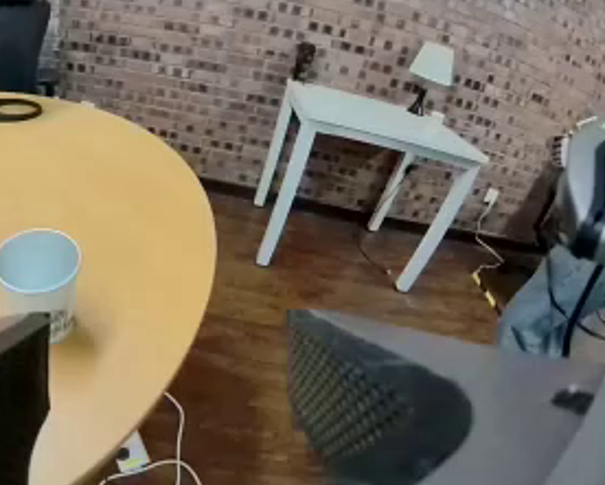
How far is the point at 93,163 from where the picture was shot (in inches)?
18.74

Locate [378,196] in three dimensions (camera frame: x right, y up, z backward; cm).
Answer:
(46.5, 26.8, -212.4)

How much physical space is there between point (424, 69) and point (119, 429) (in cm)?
181.7

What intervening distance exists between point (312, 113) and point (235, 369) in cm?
95.3

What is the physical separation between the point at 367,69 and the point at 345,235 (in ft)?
3.034

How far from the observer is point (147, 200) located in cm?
45.4

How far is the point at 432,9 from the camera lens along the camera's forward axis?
4.945 feet

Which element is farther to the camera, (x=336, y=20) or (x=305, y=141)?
(x=336, y=20)

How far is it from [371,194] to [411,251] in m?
0.421

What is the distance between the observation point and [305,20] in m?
1.423

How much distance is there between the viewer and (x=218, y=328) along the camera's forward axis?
49.35 inches

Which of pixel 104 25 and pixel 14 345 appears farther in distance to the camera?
pixel 104 25

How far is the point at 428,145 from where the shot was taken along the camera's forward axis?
4.234 ft

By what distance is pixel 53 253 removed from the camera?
24.1 cm

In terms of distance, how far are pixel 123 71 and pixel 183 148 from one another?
0.545 m

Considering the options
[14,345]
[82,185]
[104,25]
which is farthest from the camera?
[104,25]

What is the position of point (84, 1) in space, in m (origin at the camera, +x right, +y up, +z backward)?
(-0.992, 1.188, -1.088)

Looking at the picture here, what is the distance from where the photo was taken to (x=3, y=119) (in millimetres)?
462

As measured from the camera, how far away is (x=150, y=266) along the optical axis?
35.9 centimetres

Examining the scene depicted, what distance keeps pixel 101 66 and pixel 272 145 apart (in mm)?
1027

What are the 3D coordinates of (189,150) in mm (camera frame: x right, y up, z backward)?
(-607, 506, -1721)

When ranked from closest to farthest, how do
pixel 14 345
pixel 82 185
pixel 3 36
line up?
pixel 14 345 < pixel 82 185 < pixel 3 36

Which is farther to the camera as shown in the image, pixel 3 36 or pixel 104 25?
pixel 104 25
